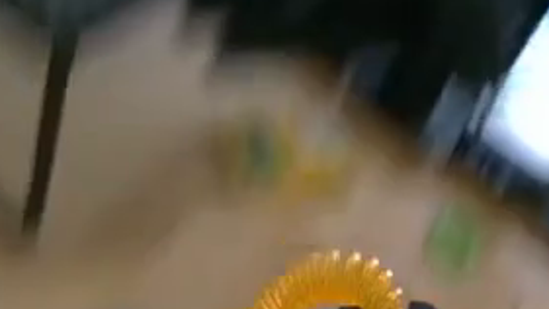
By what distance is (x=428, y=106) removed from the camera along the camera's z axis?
60.5 cm

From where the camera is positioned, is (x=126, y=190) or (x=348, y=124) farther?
(x=348, y=124)

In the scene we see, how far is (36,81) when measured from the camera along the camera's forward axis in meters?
0.48

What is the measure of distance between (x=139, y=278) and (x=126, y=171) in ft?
0.29

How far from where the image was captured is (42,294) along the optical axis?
37.2cm

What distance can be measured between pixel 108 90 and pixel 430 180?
0.29 meters

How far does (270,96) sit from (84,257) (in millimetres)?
238

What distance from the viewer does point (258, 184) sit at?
1.615ft

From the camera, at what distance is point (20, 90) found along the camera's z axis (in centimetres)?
47.1

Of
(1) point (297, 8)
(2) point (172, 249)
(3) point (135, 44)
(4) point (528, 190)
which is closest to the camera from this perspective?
(1) point (297, 8)

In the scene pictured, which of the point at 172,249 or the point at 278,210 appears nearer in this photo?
the point at 172,249

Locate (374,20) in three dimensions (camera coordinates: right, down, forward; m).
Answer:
(0.042, -0.055, 0.269)

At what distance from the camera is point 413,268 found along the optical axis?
0.49 m

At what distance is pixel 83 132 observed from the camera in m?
0.47

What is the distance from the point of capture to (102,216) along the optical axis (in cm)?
42.3

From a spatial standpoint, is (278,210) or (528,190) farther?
(528,190)

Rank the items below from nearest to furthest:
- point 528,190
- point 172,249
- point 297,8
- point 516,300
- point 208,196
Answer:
point 297,8
point 172,249
point 208,196
point 516,300
point 528,190

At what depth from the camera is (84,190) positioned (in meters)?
0.43

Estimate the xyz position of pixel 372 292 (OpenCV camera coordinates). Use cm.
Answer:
(1.6, 2.2, 10.0)

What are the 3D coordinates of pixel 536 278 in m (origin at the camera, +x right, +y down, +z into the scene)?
(0.234, 0.110, 0.541)

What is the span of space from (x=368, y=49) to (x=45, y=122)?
0.17 metres

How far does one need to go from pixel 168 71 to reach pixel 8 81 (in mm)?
125

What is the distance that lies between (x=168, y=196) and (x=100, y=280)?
8.6cm
